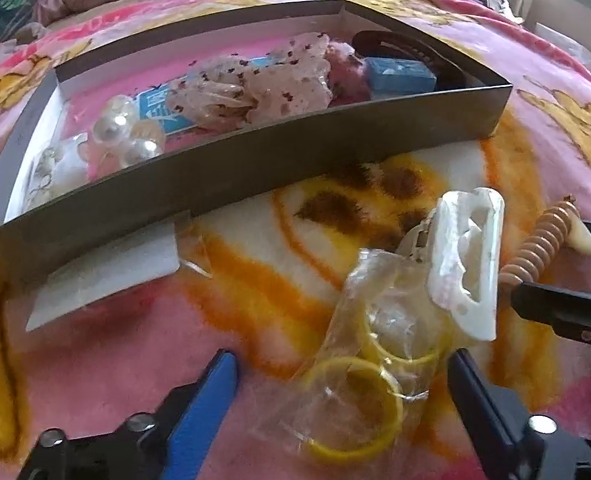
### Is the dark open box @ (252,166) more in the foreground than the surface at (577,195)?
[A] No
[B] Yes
B

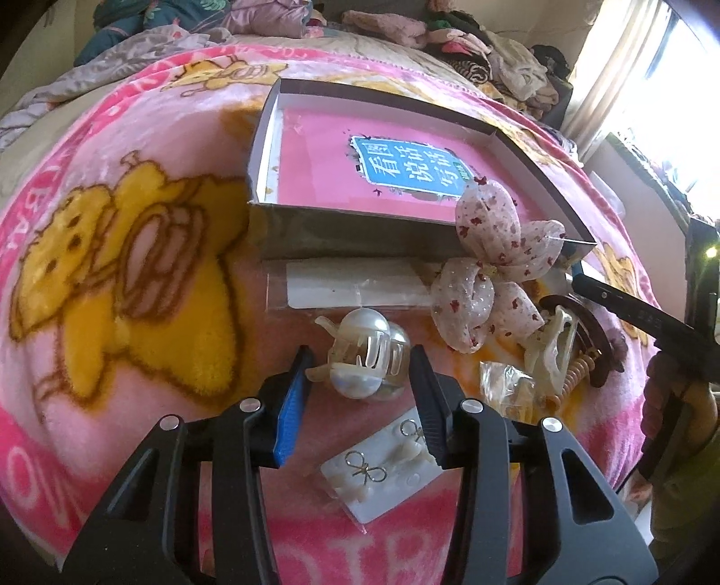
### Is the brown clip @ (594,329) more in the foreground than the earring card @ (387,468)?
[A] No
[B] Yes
A

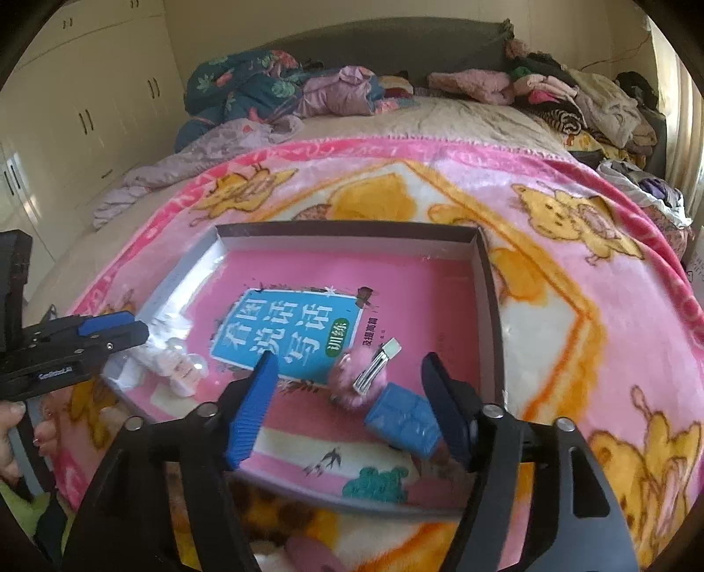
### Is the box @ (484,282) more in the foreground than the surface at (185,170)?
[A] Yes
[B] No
A

